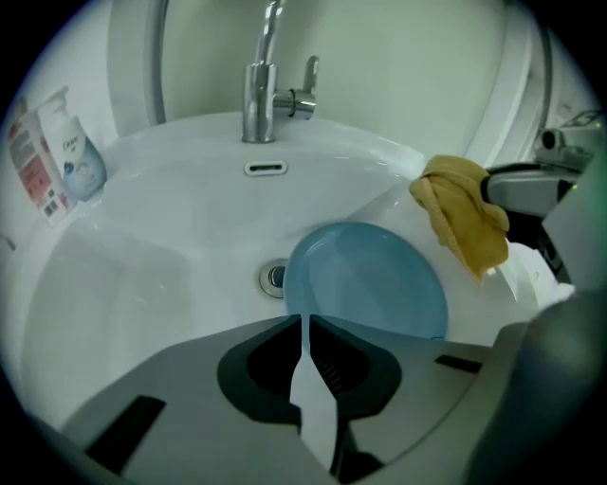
round metal drain pixel ... [272, 278]
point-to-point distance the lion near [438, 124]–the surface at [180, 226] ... Not in view.
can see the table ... N.
